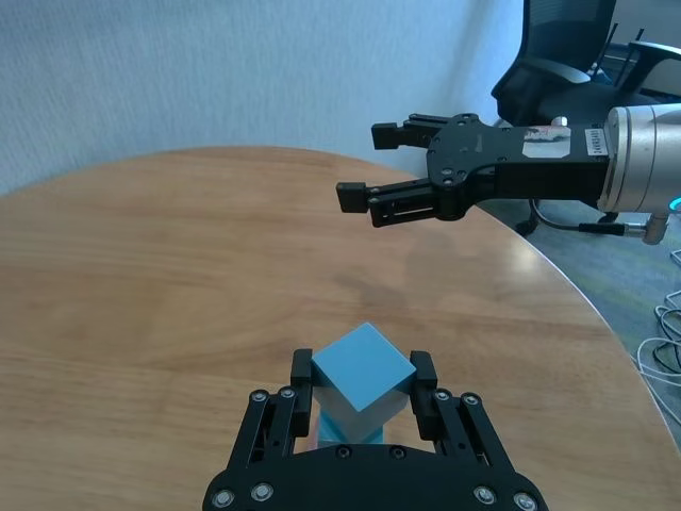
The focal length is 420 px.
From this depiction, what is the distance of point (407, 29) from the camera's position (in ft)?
3.17

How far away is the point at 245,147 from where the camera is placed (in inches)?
19.29

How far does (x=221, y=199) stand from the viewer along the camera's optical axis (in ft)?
1.35

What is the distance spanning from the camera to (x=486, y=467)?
0.333 ft

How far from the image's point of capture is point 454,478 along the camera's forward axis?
9.8cm

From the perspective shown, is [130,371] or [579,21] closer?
[130,371]

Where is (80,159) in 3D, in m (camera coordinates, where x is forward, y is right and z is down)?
(0.451, -0.278, -0.110)

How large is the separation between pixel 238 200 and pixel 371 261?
0.15 meters

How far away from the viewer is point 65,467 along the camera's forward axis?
0.739 ft

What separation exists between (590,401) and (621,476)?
4.6 centimetres

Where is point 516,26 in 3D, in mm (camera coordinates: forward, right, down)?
(1791, 783, -1012)

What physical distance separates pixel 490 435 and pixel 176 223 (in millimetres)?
334

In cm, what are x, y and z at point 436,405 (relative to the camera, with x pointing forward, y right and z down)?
(14.2, 3.5, 5.0)

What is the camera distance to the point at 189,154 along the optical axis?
1.548 feet

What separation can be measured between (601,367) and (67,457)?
0.34 m

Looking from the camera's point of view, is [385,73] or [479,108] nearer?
[385,73]

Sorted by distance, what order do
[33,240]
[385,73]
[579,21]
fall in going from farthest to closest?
[579,21]
[385,73]
[33,240]

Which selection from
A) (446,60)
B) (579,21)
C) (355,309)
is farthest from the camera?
(579,21)

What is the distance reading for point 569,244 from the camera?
5.469 feet

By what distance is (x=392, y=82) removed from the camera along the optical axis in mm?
1012

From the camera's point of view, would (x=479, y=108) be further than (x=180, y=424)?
Yes

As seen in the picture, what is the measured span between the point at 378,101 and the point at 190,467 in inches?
36.50

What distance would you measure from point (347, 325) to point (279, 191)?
0.18 meters
